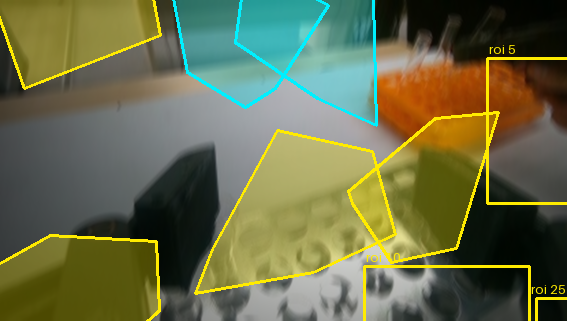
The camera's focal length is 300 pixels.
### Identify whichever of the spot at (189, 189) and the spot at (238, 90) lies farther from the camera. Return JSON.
{"value": "spot at (238, 90)"}

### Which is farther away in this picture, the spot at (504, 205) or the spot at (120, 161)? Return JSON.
{"value": "spot at (120, 161)"}

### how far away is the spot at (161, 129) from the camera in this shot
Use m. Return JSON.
{"value_m": 0.345}

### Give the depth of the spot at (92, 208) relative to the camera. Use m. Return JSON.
{"value_m": 0.257}

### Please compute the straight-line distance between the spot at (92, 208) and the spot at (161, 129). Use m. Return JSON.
{"value_m": 0.120}

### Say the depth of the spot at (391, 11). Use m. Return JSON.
{"value_m": 1.404}

